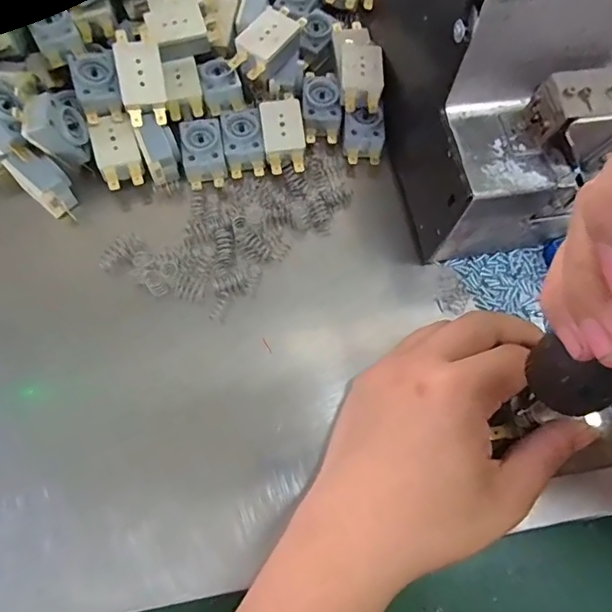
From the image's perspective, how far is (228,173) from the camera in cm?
31.4

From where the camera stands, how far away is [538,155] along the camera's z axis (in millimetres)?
238

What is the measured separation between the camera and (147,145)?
0.977 ft

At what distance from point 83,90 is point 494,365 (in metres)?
0.285

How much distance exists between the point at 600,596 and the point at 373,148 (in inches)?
11.67

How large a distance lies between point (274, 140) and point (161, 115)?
0.073 meters

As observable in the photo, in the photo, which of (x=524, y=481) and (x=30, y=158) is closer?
(x=524, y=481)

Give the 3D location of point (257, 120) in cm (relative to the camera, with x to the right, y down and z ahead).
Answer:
(-3.2, -12.2, 31.4)

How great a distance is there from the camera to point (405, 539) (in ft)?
0.638

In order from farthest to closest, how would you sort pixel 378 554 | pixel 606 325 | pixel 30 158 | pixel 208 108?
pixel 208 108 → pixel 30 158 → pixel 378 554 → pixel 606 325

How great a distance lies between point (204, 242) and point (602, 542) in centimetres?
29.0

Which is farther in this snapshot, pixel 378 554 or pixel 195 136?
pixel 195 136

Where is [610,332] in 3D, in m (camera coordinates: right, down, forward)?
(0.079, 0.007, 0.124)

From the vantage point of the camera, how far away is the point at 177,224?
32.5 cm

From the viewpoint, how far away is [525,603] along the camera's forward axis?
0.259 metres

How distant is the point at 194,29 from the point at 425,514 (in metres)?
0.318

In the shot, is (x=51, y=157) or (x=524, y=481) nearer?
(x=524, y=481)

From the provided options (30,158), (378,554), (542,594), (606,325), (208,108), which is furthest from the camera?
(208,108)

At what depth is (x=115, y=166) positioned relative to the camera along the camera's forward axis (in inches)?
11.83

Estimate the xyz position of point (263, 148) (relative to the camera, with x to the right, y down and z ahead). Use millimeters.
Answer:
(-28, -102, 310)

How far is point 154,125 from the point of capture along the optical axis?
0.301 metres

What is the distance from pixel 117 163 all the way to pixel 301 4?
0.601 feet

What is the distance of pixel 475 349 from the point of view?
0.215m
